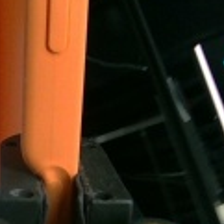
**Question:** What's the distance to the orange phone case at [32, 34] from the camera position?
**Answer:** About 75mm.

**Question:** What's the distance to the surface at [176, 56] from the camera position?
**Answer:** About 1288mm.

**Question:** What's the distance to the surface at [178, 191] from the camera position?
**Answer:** About 1718mm.

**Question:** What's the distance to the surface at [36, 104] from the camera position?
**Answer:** About 78mm.

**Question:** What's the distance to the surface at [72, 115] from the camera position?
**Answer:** About 81mm.

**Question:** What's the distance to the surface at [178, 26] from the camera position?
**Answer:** About 1246mm.

